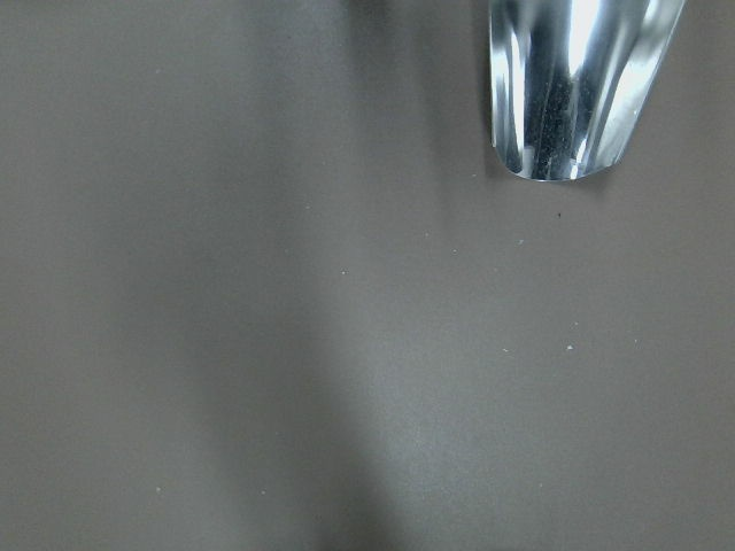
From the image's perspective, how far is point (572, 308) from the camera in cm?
31.6

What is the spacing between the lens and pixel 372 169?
1.015ft

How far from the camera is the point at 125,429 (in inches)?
12.93

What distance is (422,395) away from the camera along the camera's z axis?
0.323 m

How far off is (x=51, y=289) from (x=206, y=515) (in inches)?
6.65

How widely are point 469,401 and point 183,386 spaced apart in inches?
6.88

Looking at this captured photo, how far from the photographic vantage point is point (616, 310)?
31.5cm

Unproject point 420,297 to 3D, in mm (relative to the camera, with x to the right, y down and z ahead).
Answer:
(31, 14, 317)

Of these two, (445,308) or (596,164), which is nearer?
(596,164)

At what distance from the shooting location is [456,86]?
304mm

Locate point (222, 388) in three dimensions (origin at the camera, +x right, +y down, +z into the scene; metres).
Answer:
(-0.090, 0.070, 0.325)

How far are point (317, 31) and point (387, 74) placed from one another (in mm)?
46

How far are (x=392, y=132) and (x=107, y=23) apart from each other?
17.5 centimetres

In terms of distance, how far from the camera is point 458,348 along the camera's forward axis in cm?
31.9

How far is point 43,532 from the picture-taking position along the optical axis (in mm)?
336

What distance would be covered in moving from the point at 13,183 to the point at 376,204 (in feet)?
0.707

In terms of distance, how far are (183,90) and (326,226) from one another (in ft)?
0.374

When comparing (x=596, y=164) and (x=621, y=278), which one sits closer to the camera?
(x=596, y=164)

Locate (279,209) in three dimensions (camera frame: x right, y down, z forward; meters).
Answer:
(-0.053, -0.038, 0.313)

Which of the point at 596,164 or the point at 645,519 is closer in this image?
the point at 596,164

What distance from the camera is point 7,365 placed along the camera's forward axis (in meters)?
0.325
